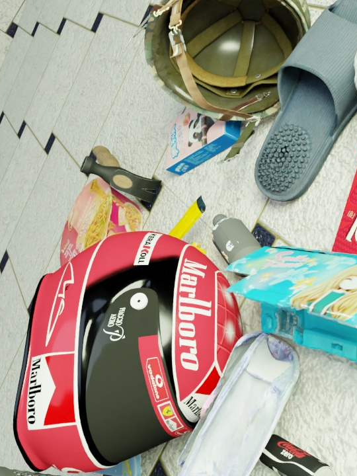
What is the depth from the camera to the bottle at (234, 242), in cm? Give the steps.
Opposite edges: (217, 215), (245, 255)
Real span across the view: about 6.2 cm
Apparent span = sqrt((245 - 217)^2 + (255 - 215)^2) = 49 px
Focal length: about 610 px
Depth = focal length * real span / apparent span = 610 * 6.2 / 49 = 77.2 cm
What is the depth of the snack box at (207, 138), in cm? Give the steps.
Opposite edges: (168, 136), (239, 136)
Real span across the view: about 10.6 cm
Apparent span = 239 - 168 = 71 px
Depth = focal length * real span / apparent span = 610 * 10.6 / 71 = 91.1 cm
